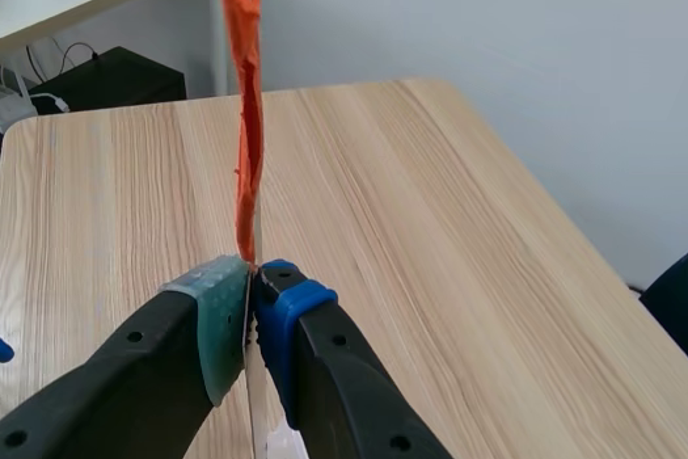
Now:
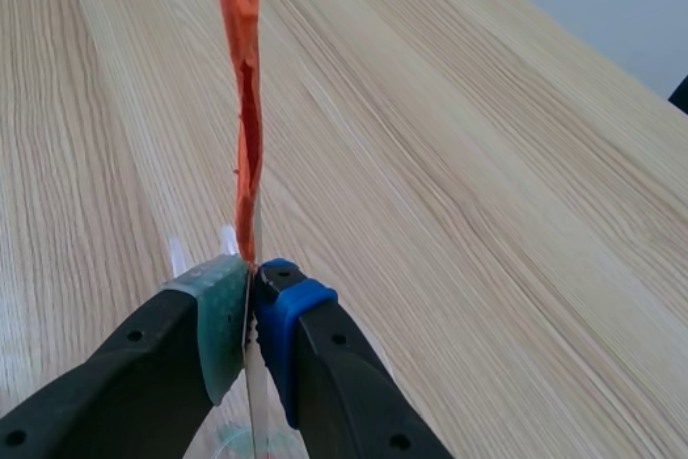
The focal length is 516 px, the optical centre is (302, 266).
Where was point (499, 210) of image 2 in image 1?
[489, 388]
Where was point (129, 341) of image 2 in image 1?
on the gripper
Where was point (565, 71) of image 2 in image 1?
[563, 263]
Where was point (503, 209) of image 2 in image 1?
[492, 387]
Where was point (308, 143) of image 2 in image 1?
[349, 307]
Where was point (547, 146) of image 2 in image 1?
[536, 333]
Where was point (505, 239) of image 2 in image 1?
[488, 414]
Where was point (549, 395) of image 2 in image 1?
out of view
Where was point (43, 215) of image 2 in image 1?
hidden
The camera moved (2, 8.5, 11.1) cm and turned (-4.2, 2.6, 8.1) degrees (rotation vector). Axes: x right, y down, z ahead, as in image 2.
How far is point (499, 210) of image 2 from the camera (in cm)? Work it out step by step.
Same point in image 1: (489, 388)
Lens distortion: small
Without the rotation = (489, 388) rotated by (4.2, -2.6, -8.1) degrees = (473, 322)
Disparity in y = 322 - 210 = 112 px
Pixels from centre = 322 - 266 = 56 px
Depth = (focal length * move down - pixels from centre * move ahead) / disparity = (516 * 8.5 - 56 * 11.1) / 112 = (4386 - 621.6) / 112 = 3764.4 / 112 = 33.6 cm
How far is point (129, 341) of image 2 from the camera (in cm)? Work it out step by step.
Same point in image 1: it moves with the camera, so can't triangulate
Estimated depth ≈ 8.7 cm
